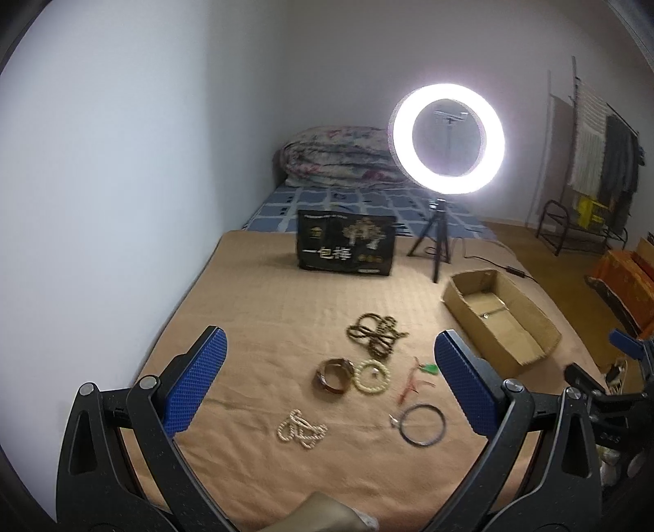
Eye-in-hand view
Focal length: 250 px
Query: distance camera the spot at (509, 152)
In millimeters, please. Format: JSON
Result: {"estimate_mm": 1561}
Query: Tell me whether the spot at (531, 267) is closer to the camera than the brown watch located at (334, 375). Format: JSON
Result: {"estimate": false}
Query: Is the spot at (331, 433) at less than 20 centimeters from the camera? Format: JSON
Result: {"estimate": false}
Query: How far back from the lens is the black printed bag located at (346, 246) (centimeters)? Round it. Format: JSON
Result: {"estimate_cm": 60}
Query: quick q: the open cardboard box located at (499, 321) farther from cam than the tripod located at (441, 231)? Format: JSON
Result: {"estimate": false}
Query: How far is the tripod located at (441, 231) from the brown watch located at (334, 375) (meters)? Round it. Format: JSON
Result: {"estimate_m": 0.43}
